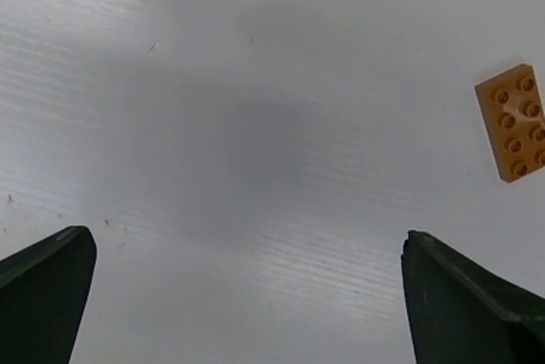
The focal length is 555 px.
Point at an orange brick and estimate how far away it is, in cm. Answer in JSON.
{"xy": [516, 123], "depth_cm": 31.5}
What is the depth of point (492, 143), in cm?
32.6
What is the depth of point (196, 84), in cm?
28.9
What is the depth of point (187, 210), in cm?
31.2
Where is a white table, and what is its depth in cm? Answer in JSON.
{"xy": [165, 48], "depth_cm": 28.0}
